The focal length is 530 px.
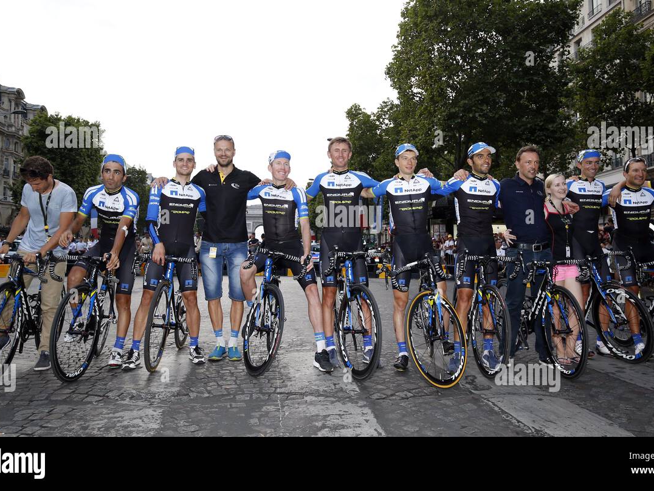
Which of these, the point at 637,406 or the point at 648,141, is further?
the point at 648,141

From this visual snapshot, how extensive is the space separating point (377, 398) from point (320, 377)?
0.94 meters

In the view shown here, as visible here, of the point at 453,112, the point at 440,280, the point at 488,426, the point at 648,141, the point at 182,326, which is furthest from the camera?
the point at 648,141

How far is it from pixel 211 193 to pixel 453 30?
2061cm

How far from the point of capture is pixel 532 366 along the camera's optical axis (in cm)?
518

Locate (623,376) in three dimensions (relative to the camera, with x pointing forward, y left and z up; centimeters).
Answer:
(478, -272, -121)

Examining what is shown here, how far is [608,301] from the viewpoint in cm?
547

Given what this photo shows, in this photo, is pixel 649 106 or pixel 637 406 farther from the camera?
pixel 649 106

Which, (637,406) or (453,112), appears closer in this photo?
(637,406)

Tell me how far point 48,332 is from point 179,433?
117 inches

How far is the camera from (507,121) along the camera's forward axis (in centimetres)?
2304

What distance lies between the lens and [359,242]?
5.36 meters

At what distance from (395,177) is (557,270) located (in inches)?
79.6

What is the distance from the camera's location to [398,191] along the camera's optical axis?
521cm

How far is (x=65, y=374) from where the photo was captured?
183 inches

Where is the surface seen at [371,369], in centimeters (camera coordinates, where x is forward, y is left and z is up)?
(457, -38, -106)

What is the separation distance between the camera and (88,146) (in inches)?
1714

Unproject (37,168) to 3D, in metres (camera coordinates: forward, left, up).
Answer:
(5.51, 2.92, 0.77)

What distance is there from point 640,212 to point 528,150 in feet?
5.26

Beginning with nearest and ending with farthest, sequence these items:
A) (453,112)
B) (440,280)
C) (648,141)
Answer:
(440,280), (453,112), (648,141)

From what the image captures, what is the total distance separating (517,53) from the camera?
22.6m
